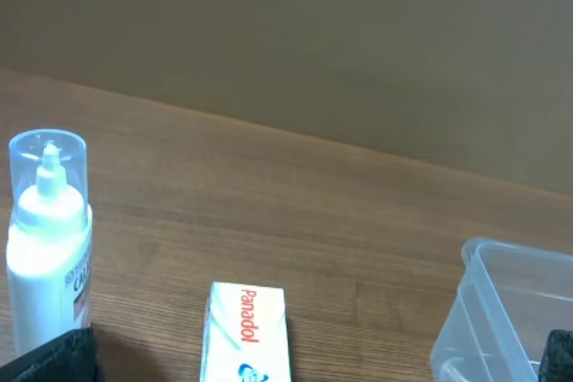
The axial distance from the jaws to the bottle is ten centimetres.
To center on the bottle, the arm must translate left.
